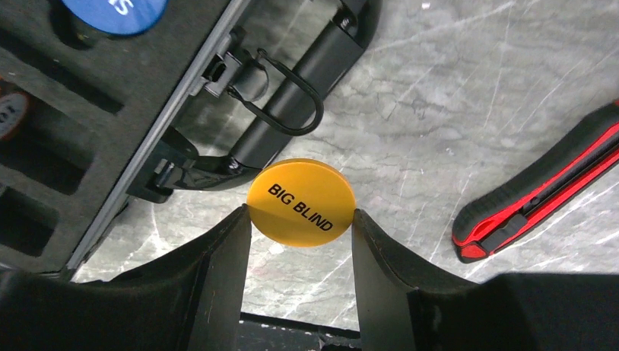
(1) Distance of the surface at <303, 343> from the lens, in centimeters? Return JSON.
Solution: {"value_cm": 29.3}
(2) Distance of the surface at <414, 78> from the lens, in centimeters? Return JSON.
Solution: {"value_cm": 18.7}
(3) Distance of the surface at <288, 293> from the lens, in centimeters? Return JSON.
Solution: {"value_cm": 26.6}
